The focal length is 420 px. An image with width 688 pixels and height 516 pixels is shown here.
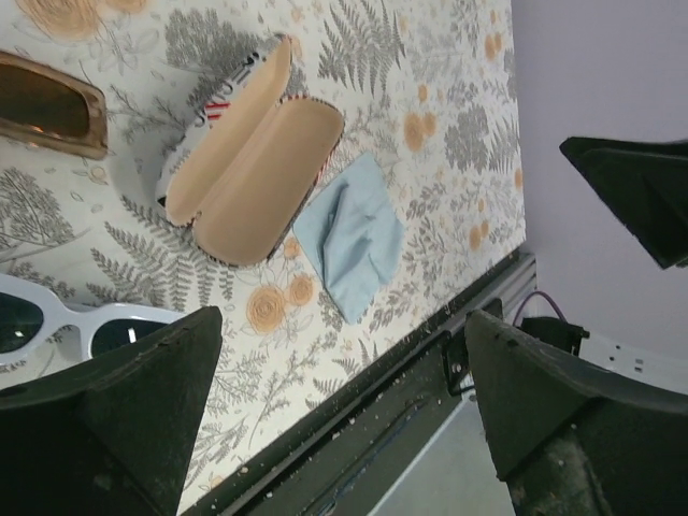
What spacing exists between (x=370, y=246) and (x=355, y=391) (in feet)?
0.513

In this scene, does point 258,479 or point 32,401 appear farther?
point 258,479

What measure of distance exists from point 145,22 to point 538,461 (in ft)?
1.024

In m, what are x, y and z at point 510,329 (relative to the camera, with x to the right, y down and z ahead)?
(0.046, 0.019, 0.117)

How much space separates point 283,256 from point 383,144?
0.609ft

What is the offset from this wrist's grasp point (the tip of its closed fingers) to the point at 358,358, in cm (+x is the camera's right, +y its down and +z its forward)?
(1.6, 8.3, 29.6)

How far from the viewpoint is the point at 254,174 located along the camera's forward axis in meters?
0.319

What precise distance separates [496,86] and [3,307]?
0.709 metres

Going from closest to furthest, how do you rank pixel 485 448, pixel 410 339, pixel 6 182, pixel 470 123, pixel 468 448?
pixel 6 182 < pixel 410 339 < pixel 470 123 < pixel 468 448 < pixel 485 448

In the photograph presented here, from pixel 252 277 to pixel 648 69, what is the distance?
0.715m

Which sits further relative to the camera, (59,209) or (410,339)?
(410,339)

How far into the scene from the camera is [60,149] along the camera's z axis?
0.689ft

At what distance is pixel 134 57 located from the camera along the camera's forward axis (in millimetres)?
261

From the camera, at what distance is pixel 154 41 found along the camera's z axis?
0.882 feet

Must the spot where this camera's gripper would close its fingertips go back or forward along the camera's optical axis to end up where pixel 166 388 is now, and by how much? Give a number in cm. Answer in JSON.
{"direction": "back", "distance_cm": 4.5}

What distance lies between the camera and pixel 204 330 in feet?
0.429

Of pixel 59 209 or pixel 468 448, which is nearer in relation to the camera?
pixel 59 209

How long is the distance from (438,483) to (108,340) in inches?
20.42

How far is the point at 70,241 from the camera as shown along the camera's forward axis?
0.239 m

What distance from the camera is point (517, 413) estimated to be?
0.102 metres

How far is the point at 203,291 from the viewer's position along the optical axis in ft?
1.000

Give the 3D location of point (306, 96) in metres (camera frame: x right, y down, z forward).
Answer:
(-0.034, -0.146, 0.368)

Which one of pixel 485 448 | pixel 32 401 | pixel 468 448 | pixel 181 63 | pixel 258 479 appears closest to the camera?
pixel 32 401

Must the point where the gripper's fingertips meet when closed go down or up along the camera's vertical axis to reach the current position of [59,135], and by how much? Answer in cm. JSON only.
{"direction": "up", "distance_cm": 8.3}

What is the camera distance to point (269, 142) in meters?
0.331

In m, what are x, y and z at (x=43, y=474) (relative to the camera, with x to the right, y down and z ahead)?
(-0.046, 0.032, 0.063)

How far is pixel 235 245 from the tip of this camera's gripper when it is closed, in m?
0.163
